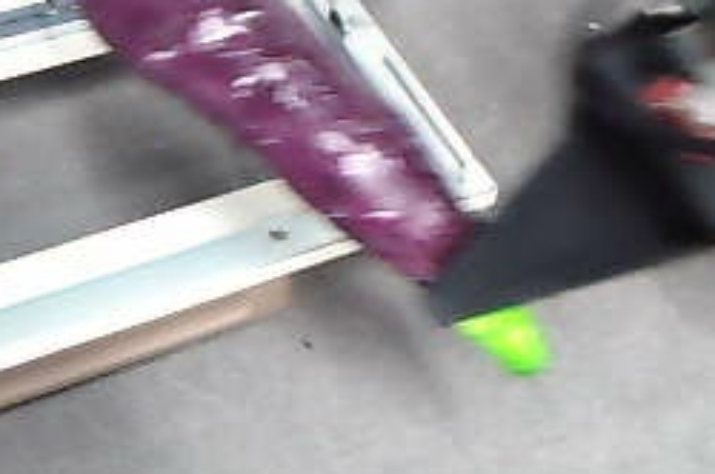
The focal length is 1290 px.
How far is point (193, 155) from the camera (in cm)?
54.0
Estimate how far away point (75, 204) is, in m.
0.521
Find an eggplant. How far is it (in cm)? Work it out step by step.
Position in the image: (181, 4)
Edges: (230, 133), (312, 27)
Size in the image = √((312 - 230)² + (133 - 27)²) = 134 px
True size ≈ 4.1 cm
Depth = focal length × true size / size in the image = 1290 × 4.1 / 134 = 39.5 cm
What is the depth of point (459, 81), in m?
0.576
